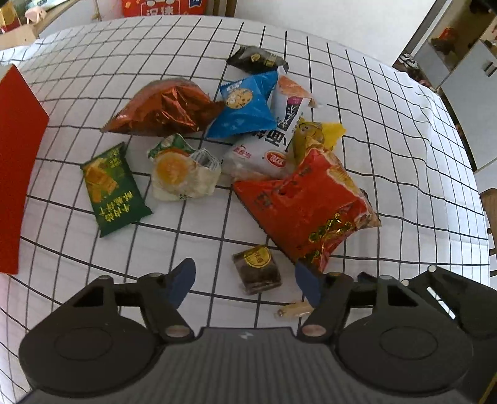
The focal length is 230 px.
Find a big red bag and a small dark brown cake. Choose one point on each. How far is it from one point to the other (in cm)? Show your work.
Big red bag: pixel (307, 208), depth ≈ 15.2 cm
Small dark brown cake: pixel (257, 269), depth ≈ 16.3 cm
Difference in the image plane ≈ 5.5 cm
Depth difference = 16.3 - 15.2 = 1.1 cm
Straight-line distance = sqrt(difference in the image plane^2 + depth difference^2) = sqrt(5.5^2 + 1.1^2) = 5.6 cm
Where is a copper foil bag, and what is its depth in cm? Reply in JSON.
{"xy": [165, 109], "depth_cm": 17.0}
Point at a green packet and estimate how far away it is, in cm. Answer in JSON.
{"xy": [112, 190], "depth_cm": 18.1}
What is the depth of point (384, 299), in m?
0.068
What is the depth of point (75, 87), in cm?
22.7
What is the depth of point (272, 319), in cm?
17.5
